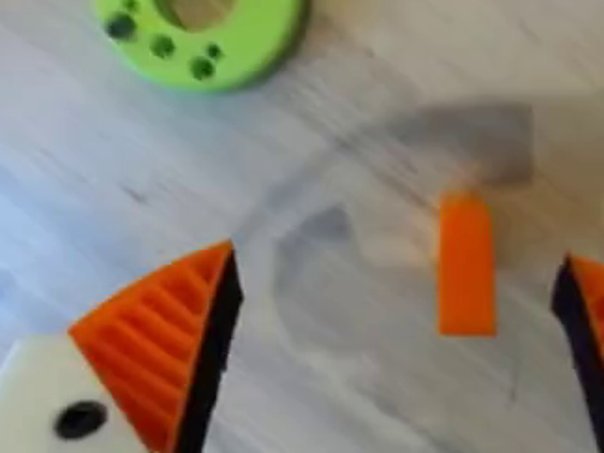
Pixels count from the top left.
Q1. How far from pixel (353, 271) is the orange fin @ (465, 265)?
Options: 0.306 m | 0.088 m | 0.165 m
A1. 0.088 m

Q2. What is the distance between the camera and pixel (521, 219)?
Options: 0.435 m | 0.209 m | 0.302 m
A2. 0.302 m

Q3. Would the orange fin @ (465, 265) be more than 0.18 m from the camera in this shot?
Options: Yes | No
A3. Yes

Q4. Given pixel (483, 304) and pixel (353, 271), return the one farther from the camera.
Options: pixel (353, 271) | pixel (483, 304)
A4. pixel (353, 271)

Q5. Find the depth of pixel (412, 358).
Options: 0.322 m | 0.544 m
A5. 0.322 m

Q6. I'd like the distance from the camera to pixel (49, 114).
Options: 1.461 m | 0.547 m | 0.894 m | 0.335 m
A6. 0.335 m

